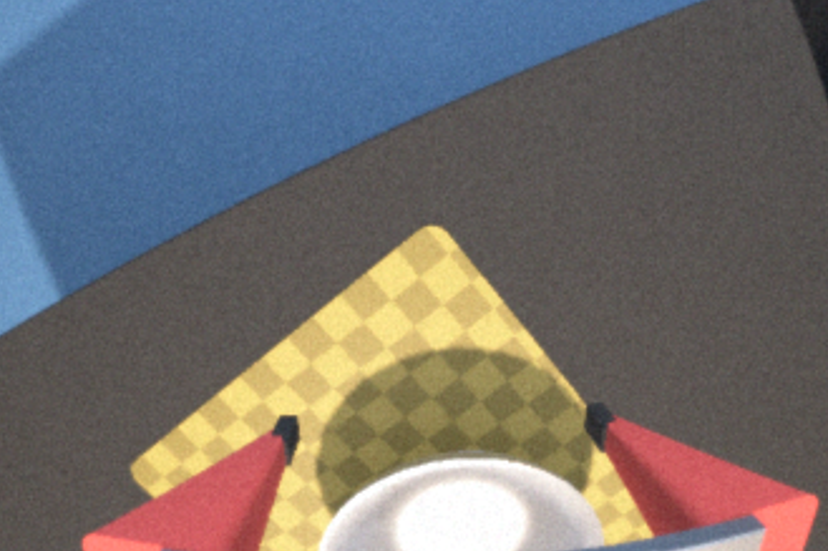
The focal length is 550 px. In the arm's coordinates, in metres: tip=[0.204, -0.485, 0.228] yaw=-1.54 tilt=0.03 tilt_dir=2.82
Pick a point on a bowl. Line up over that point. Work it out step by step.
Bowl: at (461, 514)
Going straight down, the gripper lands at: (427, 294)
Error right in the picture ≈ 0.020 m
Error up in the picture ≈ -0.151 m
Picture right, in the arm's axes = (cos(yaw), sin(yaw)) = (cos(-1.54), sin(-1.54)) = (0.031, -1.000)
Picture up, in the arm's axes = (-sin(yaw), cos(yaw)) = (1.000, 0.031)
Move = error right × picture right + error up × picture up = 0.020 × (0.031, -1.000) + (-0.151) × (1.000, 0.031) = (-0.150, -0.025) m
New position = tip + move = (0.204, -0.485) + (-0.150, -0.025) = (0.054, -0.510) m
Distance to move = √((-0.150)² + (-0.025)²) = 0.152 m
Lined up to begin with (within 0.02 m)? 0.152 ≥ 0.02, so no
